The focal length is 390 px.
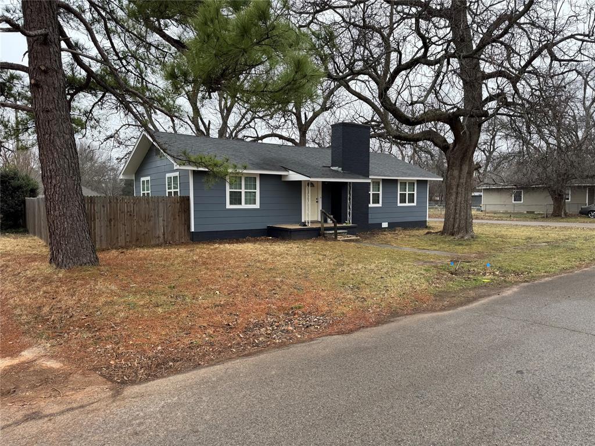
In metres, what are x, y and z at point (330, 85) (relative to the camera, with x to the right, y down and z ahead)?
(1.03, -4.33, 12.38)

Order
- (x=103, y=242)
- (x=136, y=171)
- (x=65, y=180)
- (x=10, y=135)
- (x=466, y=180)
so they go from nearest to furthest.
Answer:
(x=65, y=180)
(x=10, y=135)
(x=103, y=242)
(x=466, y=180)
(x=136, y=171)

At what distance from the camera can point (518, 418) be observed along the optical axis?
2828mm

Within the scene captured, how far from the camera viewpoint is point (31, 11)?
711 centimetres

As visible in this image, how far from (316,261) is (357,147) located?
8.82 metres

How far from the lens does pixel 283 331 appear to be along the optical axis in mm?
4879

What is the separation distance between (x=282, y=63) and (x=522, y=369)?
5.77m

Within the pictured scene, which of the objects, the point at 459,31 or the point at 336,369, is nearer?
the point at 336,369

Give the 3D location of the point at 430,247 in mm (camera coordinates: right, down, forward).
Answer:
(4331, 787, 12859)

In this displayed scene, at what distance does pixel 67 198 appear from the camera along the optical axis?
293 inches

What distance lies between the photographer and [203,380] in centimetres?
350

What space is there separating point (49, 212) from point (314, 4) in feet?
29.1

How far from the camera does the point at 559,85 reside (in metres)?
9.36

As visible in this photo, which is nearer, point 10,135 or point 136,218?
point 10,135

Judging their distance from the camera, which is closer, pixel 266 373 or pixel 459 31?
pixel 266 373

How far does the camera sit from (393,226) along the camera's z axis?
62.2ft

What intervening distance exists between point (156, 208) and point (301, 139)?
1778 centimetres

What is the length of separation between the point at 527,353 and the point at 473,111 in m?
9.73

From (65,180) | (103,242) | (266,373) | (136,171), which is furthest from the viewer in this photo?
(136,171)

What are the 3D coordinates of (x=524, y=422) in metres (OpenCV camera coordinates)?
(1.60, 1.41, 2.78)

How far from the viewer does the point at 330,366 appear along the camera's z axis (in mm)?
3777

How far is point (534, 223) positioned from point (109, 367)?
27.9 metres

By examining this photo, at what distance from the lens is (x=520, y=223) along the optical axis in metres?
25.8
